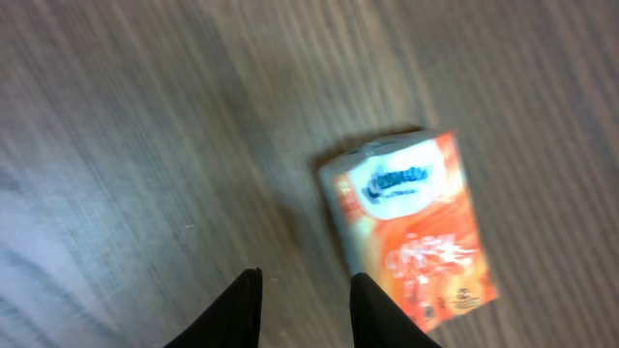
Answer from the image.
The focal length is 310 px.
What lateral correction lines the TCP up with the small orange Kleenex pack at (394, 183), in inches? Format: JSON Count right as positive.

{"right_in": 1.2}

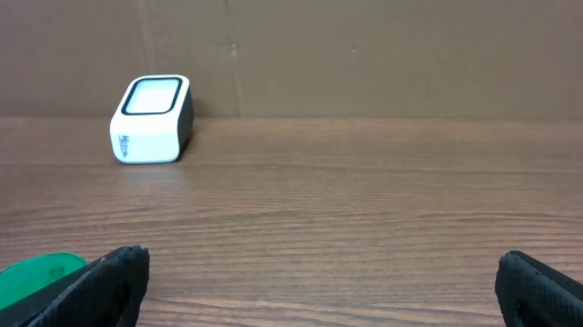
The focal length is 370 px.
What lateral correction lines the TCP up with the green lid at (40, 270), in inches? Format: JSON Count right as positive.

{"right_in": -6.8}

